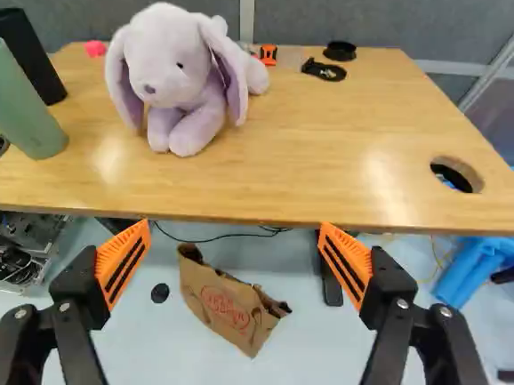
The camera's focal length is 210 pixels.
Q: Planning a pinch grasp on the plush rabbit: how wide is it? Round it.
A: 20 cm
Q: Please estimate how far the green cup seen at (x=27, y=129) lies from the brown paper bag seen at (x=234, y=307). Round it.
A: 64 cm
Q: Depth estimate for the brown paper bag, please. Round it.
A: 64 cm
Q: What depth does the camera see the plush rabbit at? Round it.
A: 26 cm
